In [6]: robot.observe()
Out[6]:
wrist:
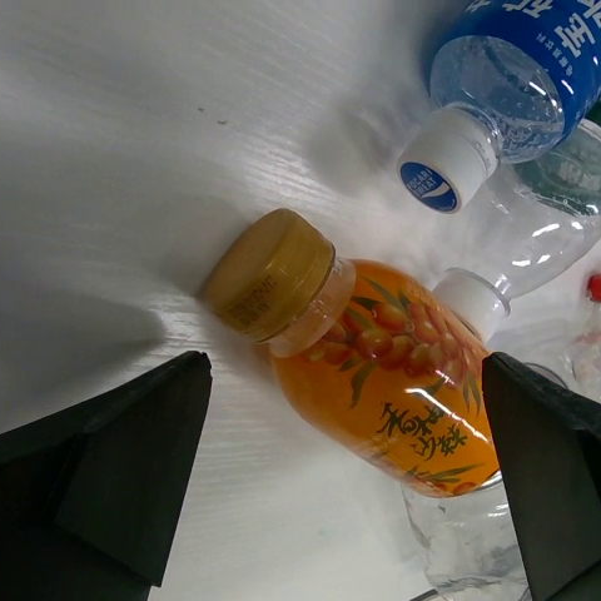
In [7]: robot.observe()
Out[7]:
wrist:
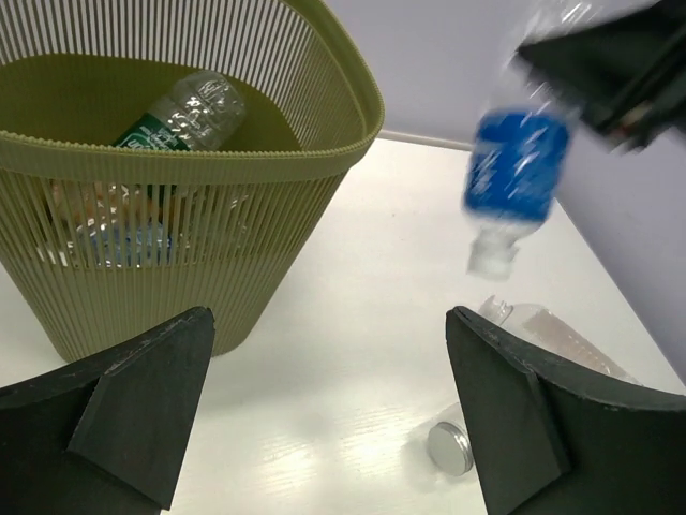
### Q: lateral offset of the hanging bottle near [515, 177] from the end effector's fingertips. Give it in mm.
110 mm to the right.

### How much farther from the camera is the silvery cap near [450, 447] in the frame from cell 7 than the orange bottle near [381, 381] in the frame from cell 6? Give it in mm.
279 mm.

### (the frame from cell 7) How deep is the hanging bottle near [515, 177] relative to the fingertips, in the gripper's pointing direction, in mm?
120 mm.

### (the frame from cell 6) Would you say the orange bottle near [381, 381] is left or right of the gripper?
Right.

